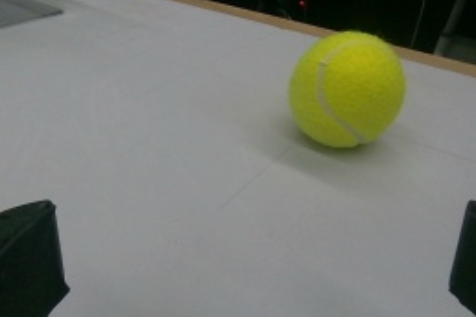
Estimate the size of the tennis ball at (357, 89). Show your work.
Physical size ≈ 6.3 cm
Edges: (288, 89), (404, 89)
Size in the image = 404 - 288 = 116 px
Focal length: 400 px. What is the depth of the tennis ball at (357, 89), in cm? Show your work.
Distance = focal length · physical size / size in the image = 400 · 6.3 / 116 = 21.7 cm
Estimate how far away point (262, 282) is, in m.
0.167
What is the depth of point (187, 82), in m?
0.314
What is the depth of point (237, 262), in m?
0.176
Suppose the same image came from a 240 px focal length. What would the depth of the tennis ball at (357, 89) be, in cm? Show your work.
Distance = focal length · physical size / size in the image = 240 · 6.3 / 116 = 13.0 cm
